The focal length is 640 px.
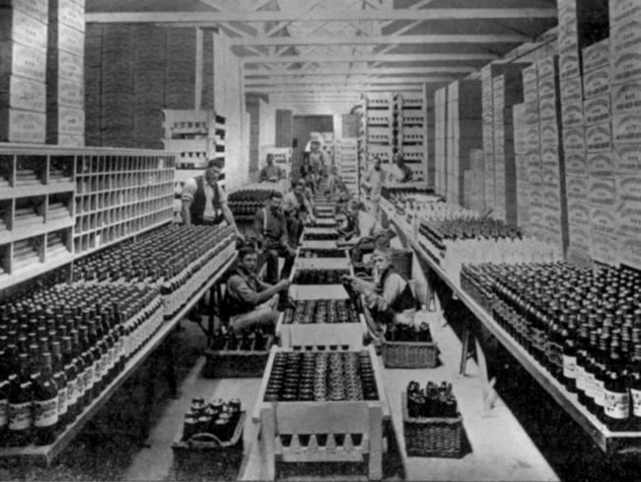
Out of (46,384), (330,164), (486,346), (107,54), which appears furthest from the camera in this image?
(330,164)

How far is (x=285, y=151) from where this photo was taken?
68.7 feet

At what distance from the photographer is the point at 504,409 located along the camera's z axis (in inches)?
207

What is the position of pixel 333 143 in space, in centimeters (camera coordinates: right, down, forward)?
(63, -459, 3033)

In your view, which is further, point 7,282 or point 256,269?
point 256,269

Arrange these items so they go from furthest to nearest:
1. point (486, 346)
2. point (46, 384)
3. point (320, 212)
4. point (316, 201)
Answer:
point (316, 201) > point (320, 212) > point (486, 346) > point (46, 384)

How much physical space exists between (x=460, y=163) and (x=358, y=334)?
8.00m

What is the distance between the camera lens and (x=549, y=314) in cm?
368

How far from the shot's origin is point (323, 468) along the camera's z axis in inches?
141

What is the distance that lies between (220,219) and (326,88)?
1443 centimetres

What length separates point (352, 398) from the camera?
3.73 metres

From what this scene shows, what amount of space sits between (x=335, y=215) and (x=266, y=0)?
16.5 feet

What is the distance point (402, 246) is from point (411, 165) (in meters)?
3.82

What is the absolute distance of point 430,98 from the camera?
50.5 ft

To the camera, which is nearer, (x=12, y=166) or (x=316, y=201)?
(x=12, y=166)

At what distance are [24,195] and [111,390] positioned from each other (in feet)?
5.37

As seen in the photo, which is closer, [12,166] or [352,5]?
[12,166]

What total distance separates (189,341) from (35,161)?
3133mm

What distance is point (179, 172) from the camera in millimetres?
10086

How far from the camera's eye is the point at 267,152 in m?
20.7

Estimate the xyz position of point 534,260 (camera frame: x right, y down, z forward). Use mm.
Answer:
(1931, 174, 5801)

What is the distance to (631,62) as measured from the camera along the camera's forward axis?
472 centimetres

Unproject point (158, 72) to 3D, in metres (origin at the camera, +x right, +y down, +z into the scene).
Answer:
(-2.76, -2.86, 10.93)
